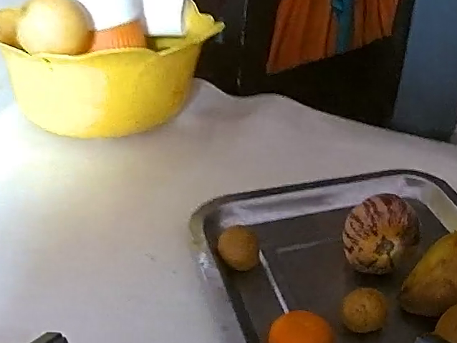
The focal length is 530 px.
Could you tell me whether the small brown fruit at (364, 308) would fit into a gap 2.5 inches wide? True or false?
True.
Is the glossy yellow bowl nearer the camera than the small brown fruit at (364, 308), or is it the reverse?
The small brown fruit.
